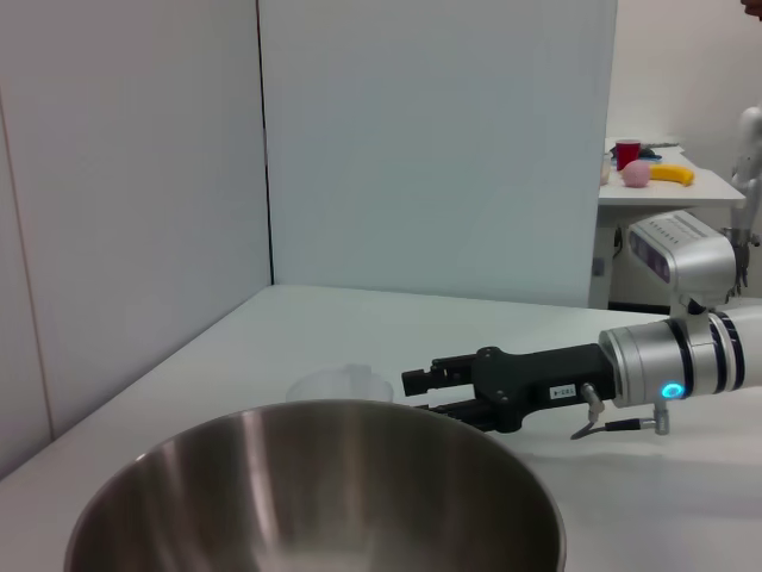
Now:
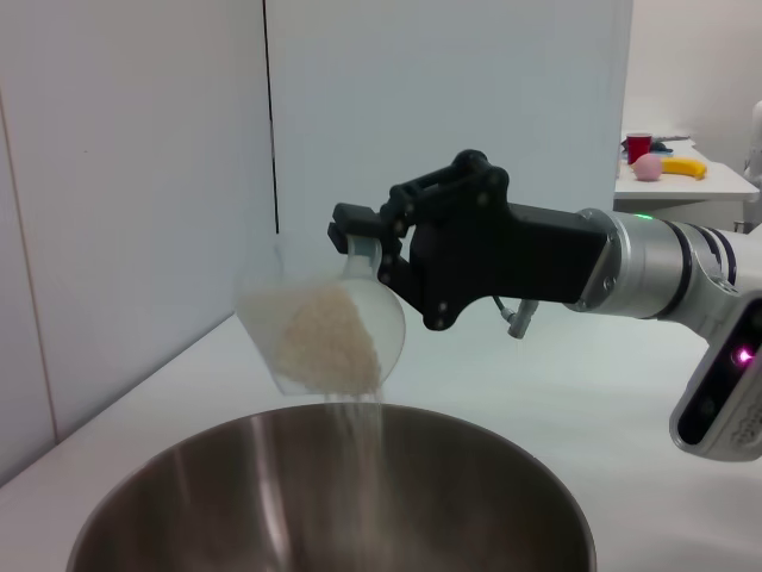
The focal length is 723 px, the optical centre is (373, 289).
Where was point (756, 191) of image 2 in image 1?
[743, 197]
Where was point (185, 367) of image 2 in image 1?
[178, 366]
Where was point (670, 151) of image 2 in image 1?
[659, 158]
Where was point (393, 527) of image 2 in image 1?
[378, 518]
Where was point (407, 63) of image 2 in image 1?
[398, 71]
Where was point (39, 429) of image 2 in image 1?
[36, 427]
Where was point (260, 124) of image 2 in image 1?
[254, 129]
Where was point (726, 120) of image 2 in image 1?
[715, 128]
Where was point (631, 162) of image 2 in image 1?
[620, 169]
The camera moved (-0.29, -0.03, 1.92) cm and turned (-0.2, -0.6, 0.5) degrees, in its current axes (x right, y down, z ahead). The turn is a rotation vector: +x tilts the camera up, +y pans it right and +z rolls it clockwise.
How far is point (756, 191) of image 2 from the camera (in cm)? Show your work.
Match in image 1: (743, 197)
Lens distortion: small
Without the rotation = (743, 197) rotated by (0.2, 0.6, -0.5) degrees = (752, 191)
Parallax in x = 752 − 756 = -4 px, too small to triangulate
Estimated depth ≈ 157.6 cm
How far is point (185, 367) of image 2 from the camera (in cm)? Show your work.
Match in image 1: (178, 366)
Lens distortion: small
Without the rotation = (178, 366) rotated by (0.2, 0.6, -0.5) degrees = (187, 365)
Parallax in x = 187 − 185 = 2 px, too small to triangulate
Estimated depth ≈ 68.1 cm
